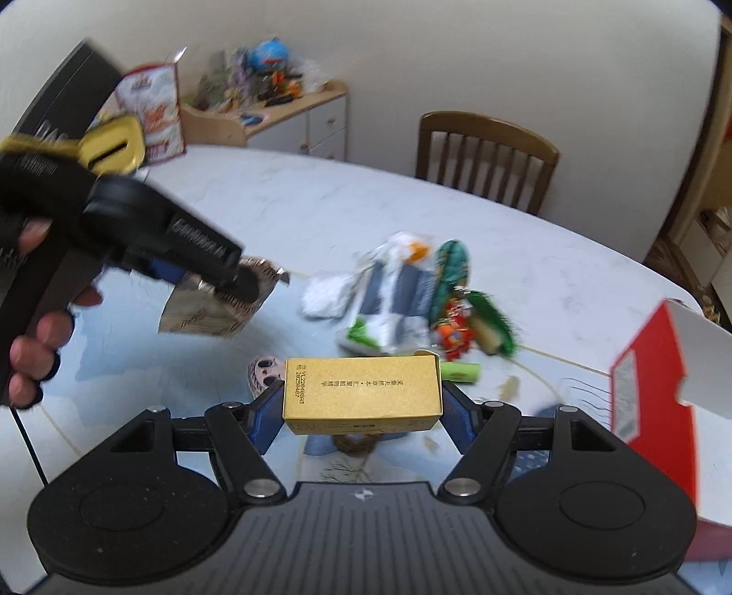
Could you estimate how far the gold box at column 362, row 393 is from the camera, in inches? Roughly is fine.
Approximately 5 in.

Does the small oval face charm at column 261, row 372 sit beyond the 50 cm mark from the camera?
Nope.

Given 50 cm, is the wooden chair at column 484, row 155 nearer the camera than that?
Nope.

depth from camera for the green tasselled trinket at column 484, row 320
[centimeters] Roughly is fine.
Approximately 31 cm.

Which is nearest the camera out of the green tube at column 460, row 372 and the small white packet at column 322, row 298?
The green tube.

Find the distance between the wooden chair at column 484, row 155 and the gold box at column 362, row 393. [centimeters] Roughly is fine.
Approximately 108 cm.

